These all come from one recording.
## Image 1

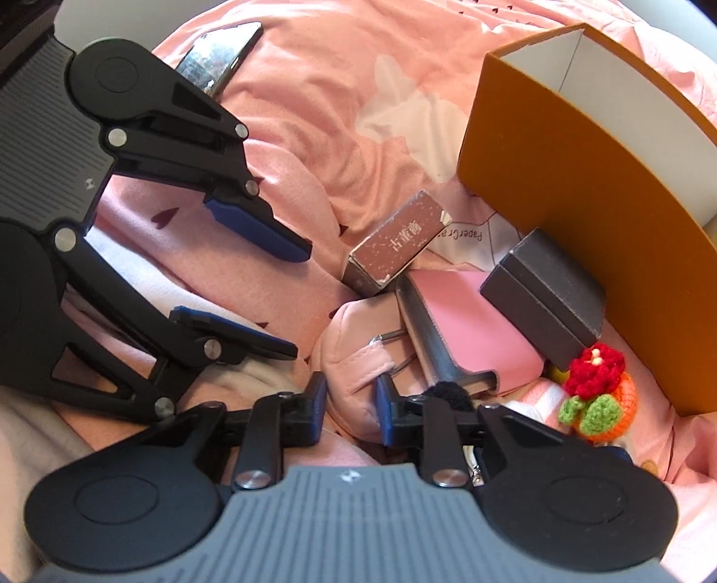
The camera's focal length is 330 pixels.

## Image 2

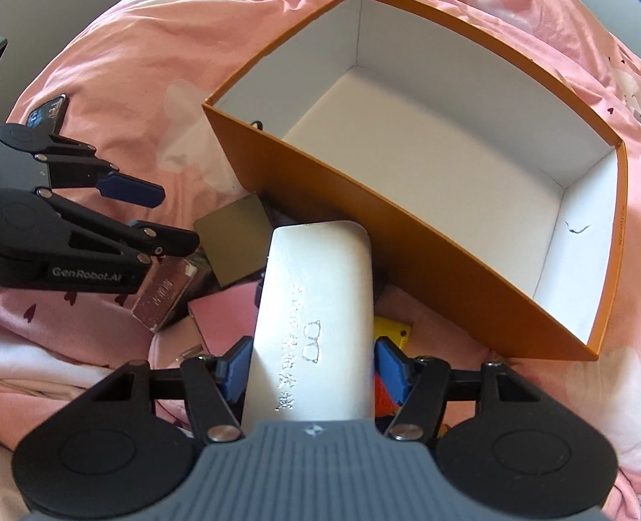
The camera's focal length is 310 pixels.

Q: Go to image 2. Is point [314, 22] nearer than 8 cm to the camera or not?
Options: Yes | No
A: No
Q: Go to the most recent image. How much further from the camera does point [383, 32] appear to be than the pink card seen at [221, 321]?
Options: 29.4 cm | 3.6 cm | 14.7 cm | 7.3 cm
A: 7.3 cm
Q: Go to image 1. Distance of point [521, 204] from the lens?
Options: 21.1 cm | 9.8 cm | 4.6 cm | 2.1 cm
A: 21.1 cm
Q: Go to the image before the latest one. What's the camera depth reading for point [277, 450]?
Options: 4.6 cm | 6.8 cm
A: 6.8 cm
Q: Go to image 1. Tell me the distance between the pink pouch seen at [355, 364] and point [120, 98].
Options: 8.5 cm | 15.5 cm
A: 15.5 cm
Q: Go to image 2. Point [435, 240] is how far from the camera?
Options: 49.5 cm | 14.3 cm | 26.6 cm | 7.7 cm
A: 14.3 cm
